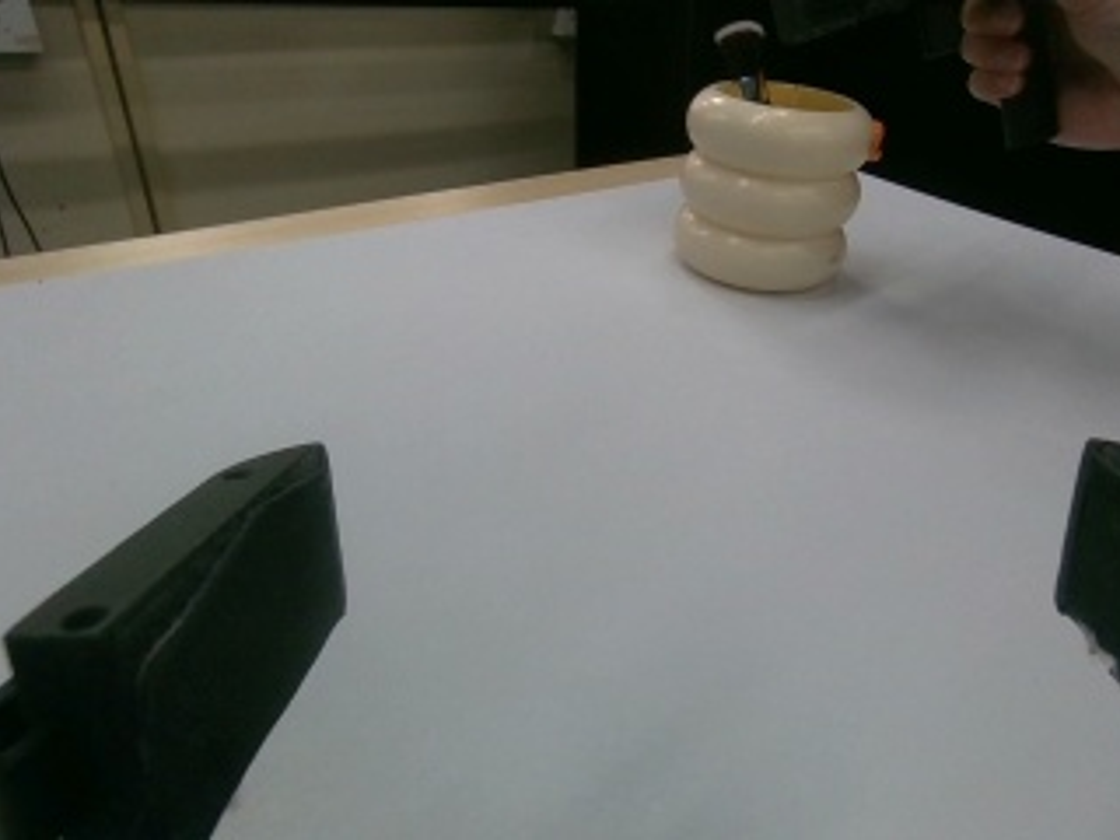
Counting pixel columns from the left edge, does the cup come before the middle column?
no
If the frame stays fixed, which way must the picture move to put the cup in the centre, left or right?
left
